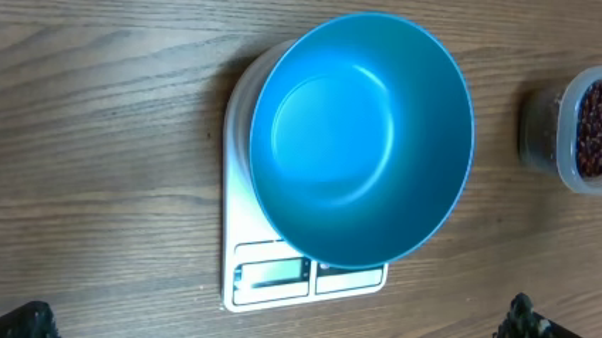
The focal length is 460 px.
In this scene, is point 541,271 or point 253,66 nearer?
point 253,66

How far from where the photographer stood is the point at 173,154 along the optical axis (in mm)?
354

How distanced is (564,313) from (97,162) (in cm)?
54.3

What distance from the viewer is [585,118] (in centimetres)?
44.6

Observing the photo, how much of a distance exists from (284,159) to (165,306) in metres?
0.152

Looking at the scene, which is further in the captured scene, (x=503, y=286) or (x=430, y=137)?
(x=503, y=286)

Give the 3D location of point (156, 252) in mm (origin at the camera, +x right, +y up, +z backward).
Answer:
(-113, -65, -358)

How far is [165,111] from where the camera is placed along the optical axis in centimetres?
34.7

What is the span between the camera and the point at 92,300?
0.344m

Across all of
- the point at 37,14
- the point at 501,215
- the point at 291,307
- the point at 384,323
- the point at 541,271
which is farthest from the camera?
the point at 541,271

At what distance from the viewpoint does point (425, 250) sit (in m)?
0.462

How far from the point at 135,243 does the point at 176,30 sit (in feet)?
0.541

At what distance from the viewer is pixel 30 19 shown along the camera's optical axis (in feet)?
0.996

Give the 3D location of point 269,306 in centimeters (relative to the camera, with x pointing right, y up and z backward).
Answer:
(-2.7, -11.5, -38.8)

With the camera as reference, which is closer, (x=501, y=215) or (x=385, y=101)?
(x=385, y=101)

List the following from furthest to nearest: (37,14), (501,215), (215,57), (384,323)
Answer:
(501,215)
(384,323)
(215,57)
(37,14)

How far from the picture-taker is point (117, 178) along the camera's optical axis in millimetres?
339

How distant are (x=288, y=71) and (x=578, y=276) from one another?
0.453 metres

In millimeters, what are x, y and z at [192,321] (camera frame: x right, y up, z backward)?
(-90, -126, -378)

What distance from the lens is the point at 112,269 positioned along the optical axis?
34.7 centimetres

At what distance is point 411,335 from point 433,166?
20.5 cm

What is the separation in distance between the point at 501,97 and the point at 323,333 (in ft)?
0.963

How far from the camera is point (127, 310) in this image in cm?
35.5
